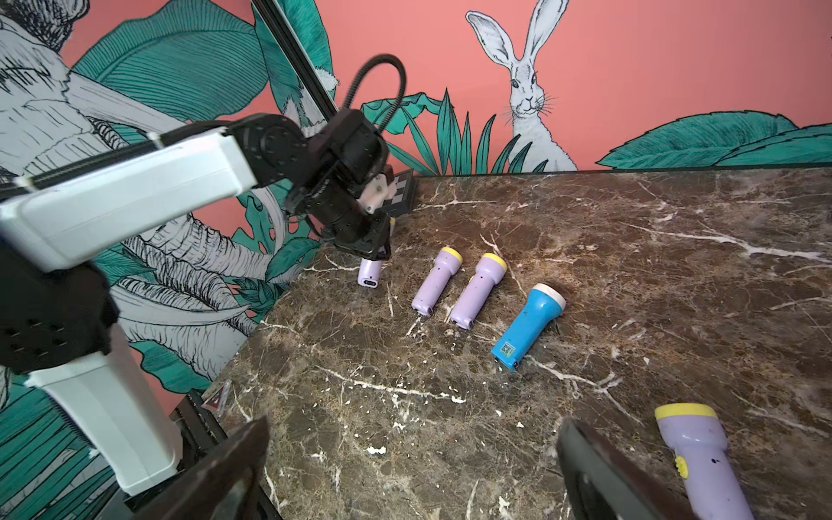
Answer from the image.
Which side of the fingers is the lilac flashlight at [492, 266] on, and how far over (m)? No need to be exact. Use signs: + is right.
+0.13
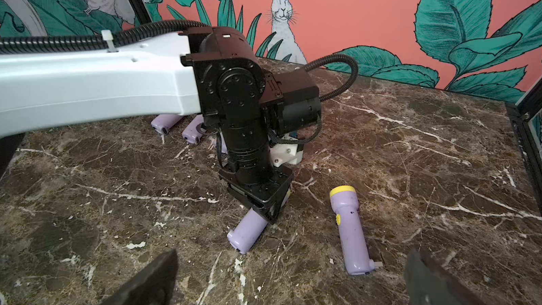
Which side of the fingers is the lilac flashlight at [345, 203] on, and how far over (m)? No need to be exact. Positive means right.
+0.09
